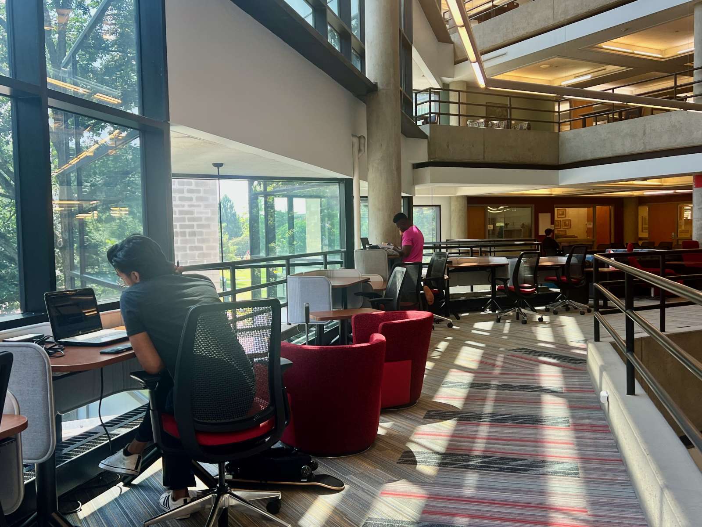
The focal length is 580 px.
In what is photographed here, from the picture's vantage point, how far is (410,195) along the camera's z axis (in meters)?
13.6

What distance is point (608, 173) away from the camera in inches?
529

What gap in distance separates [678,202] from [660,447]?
2206cm

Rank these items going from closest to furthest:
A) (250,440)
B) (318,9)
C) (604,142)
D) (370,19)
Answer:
(250,440) < (318,9) < (370,19) < (604,142)

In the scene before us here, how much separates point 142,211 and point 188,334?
2.64m

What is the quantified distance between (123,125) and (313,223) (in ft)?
18.9

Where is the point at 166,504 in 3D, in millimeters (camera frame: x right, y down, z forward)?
(-923, 1203, 2871)

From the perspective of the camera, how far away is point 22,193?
11.3 ft

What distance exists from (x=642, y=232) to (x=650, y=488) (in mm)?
22974

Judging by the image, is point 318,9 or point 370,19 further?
point 370,19

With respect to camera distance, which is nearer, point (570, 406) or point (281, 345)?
point (281, 345)

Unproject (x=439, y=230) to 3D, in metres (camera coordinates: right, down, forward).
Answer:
(3.00, -1.11, 19.55)

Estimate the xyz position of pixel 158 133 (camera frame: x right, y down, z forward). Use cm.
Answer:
(-150, -101, 447)

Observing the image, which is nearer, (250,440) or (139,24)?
(250,440)

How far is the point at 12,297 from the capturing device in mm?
3383

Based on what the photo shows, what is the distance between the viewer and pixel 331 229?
10.2 meters

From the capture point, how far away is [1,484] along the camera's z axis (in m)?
2.05

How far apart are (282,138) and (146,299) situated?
432cm

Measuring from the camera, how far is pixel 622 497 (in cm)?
287

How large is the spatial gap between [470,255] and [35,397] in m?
9.72

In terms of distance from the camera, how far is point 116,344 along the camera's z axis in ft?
9.86

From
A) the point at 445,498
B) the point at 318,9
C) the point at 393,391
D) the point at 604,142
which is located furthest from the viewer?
the point at 604,142

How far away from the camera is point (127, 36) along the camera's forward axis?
4.36 metres
